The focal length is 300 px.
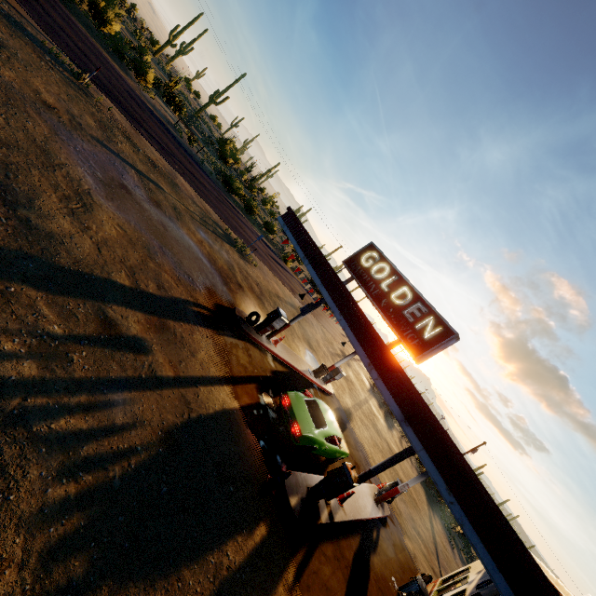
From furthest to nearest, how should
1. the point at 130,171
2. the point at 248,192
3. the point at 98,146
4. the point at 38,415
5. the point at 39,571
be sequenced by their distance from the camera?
the point at 248,192 → the point at 130,171 → the point at 98,146 → the point at 38,415 → the point at 39,571

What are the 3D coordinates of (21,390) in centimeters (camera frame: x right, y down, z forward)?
(-403, 135, 435)

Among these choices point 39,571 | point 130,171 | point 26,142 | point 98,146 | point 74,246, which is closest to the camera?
point 39,571

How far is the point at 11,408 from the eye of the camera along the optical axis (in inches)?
162

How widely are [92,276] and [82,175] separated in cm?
434

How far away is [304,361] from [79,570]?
15.6 m

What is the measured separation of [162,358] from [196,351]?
155 centimetres

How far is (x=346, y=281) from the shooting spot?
493 inches

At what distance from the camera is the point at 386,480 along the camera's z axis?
67.7 ft

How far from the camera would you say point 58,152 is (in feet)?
28.9

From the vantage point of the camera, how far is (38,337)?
16.6 feet

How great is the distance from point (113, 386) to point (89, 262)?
10.7 ft

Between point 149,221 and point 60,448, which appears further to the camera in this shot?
point 149,221

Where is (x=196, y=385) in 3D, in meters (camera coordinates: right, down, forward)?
(-2.72, 2.34, 8.02)

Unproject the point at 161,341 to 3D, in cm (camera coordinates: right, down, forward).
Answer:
(-360, 114, 786)

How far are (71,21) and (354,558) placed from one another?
1195 inches

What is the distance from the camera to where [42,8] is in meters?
14.4

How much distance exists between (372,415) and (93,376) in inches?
1112

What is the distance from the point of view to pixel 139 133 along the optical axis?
1633 centimetres

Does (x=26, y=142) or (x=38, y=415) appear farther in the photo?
(x=26, y=142)

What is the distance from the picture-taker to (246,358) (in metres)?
11.9

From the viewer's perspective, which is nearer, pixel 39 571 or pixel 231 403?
pixel 39 571

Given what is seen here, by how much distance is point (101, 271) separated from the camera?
736 centimetres
